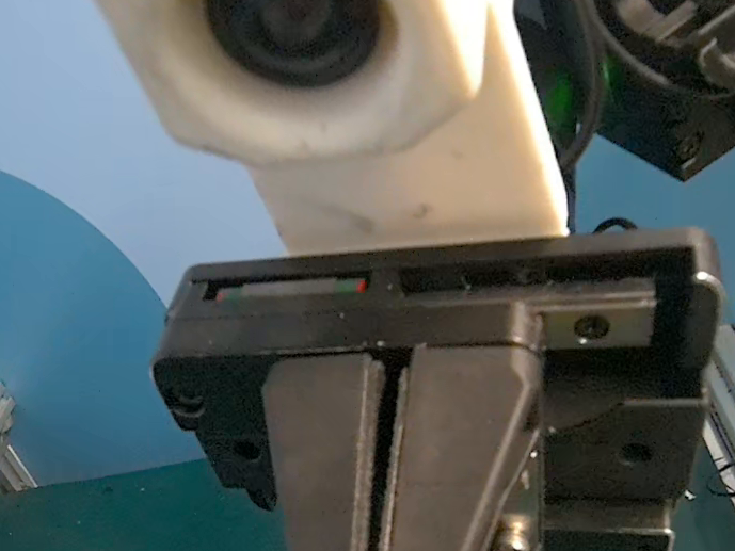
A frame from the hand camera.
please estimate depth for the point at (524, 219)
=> 0.136 meters.
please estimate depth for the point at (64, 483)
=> 0.716 meters.
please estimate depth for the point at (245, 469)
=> 0.151 meters.
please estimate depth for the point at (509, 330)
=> 0.121 meters.
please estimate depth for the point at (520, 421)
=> 0.111 meters.
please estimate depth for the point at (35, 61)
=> 0.585 meters.
